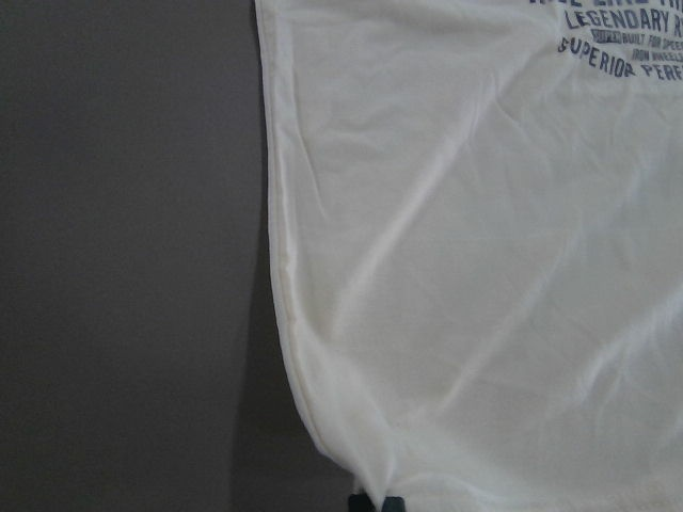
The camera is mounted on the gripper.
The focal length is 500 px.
Is the distance from the camera to the point at x=401, y=454 greater than the distance to the point at x=437, y=290?
a. No
b. Yes
-> a
Between the point at x=247, y=283 and the point at x=575, y=137, which is further from where the shot was taken?
a. the point at x=575, y=137
b. the point at x=247, y=283
-> a
Estimate how far from the lens the point at x=343, y=126 is.
a. 10.6 centimetres
b. 22.6 centimetres
-> b
How far are the point at x=437, y=290 and the point at x=360, y=134 from each other?
a. 15.6 centimetres
b. 7.9 centimetres
c. 4.0 centimetres
d. 30.9 centimetres
-> b
I'd like the distance from the camera to the point at x=626, y=378.
a. 6.1 centimetres
b. 9.6 centimetres
c. 23.3 centimetres
d. 14.9 centimetres
-> c
how far between the point at x=343, y=126 and the point at x=247, y=283
a. 4.2 centimetres
b. 8.3 centimetres
-> b
